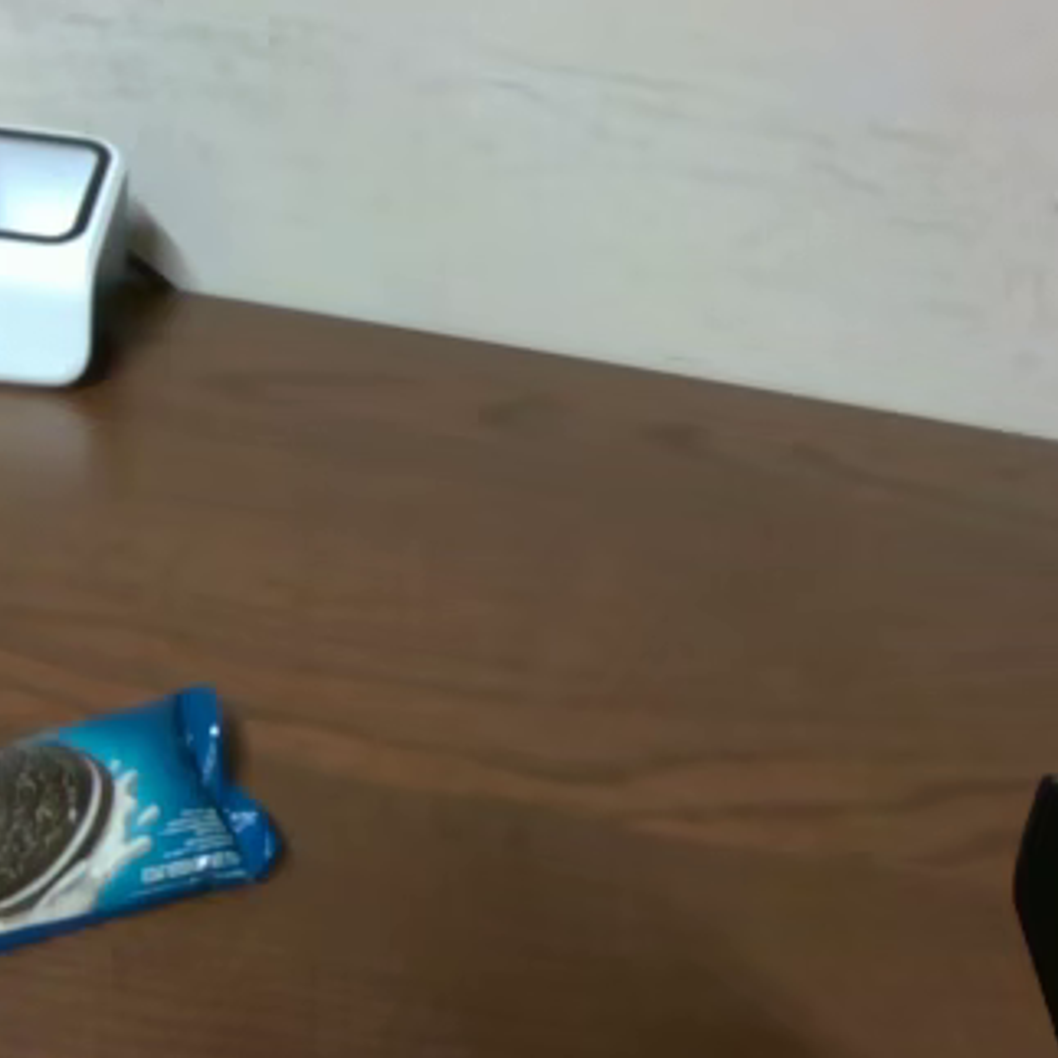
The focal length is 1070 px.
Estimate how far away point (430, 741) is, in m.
0.336
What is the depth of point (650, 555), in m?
0.447
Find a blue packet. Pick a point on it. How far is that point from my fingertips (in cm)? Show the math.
Where the fingertips would meet: pixel (466, 883), depth: about 9.5 cm
Blue packet: pixel (103, 823), depth: about 25.6 cm
Forward = object depth - fingertip depth = 25.6 - 9.5 = 16.1 cm
Right of the fingertips: about -8.8 cm
Down from the fingertips: about 4.5 cm
Distance = sqrt(forward^2 + right^2 + down^2) = sqrt(16.1^2 + (-8.8)^2 + 4.5^2) = 18.9 cm
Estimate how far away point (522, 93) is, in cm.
54.6
